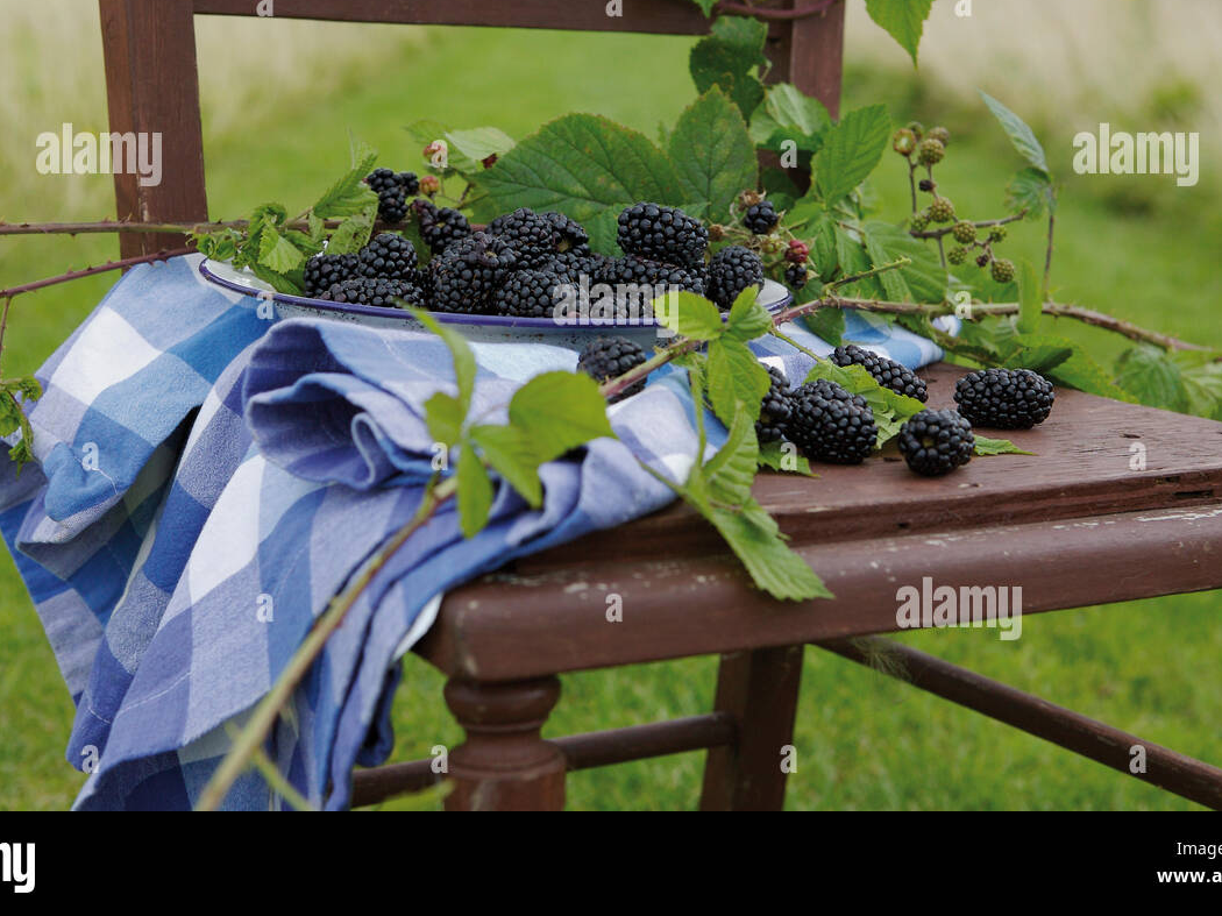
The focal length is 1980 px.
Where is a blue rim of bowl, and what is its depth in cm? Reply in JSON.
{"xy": [443, 316], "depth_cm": 75.9}
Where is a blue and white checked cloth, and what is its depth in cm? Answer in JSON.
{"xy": [274, 522], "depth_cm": 70.2}
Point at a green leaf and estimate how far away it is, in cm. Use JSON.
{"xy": [583, 175], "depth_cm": 86.9}
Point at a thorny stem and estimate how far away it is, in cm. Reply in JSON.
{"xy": [71, 229], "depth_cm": 84.8}
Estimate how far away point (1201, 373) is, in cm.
102.6
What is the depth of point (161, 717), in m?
0.692
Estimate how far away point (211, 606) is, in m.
0.702
